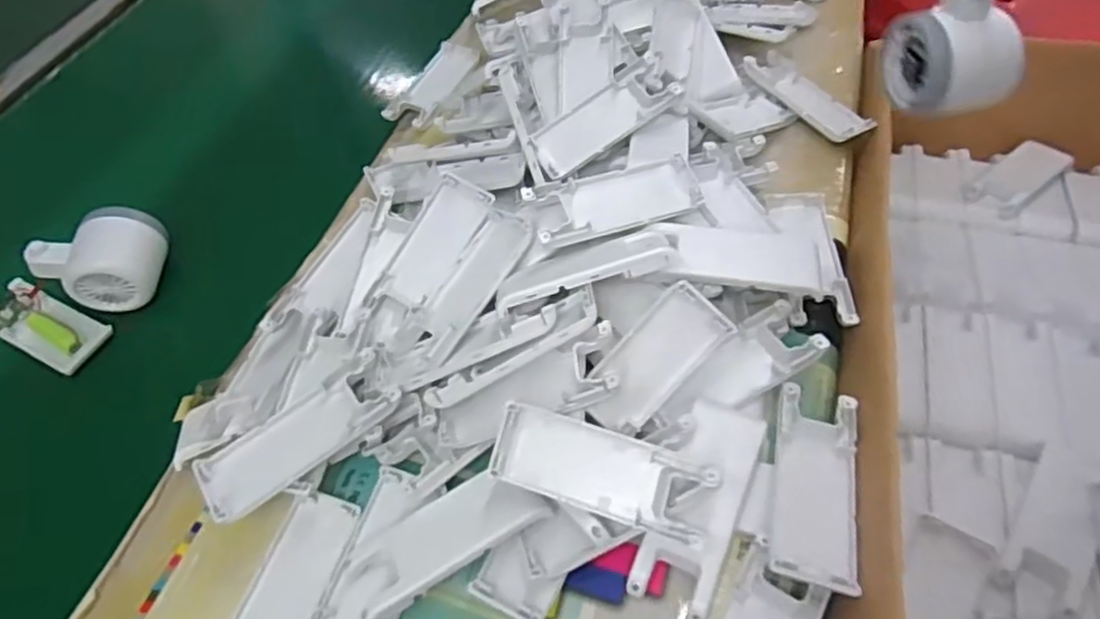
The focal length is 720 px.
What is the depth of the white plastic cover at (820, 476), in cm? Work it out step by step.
Endpoints: (796, 385), (796, 580)
True span ≈ 9.7 cm
Apparent span = 580 - 385 = 195 px
Distance from the camera = focal length · true span / apparent span = 720 · 9.7 / 195 = 35.8 cm
